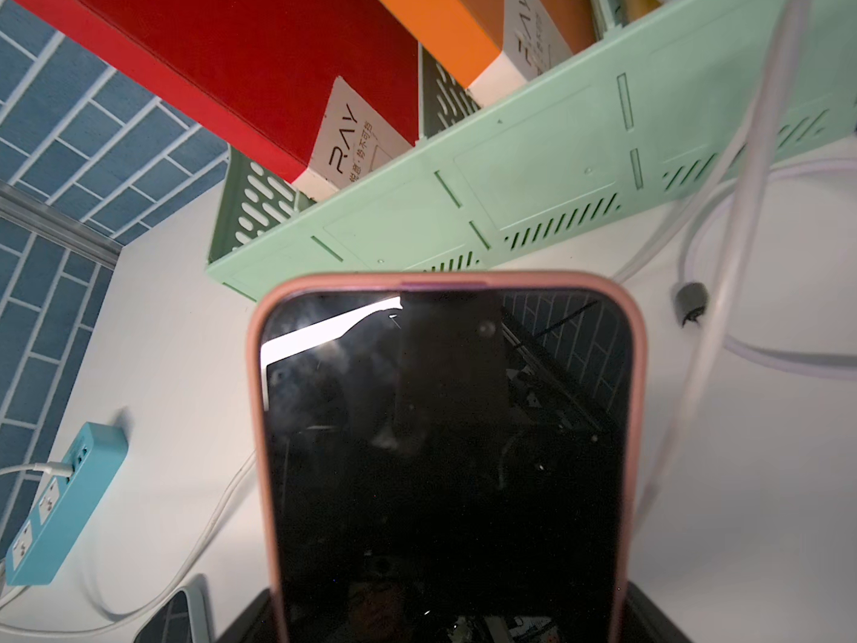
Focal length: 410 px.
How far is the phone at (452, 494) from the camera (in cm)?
7.8
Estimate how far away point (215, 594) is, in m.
0.287
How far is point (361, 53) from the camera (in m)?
0.235
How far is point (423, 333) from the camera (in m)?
0.073
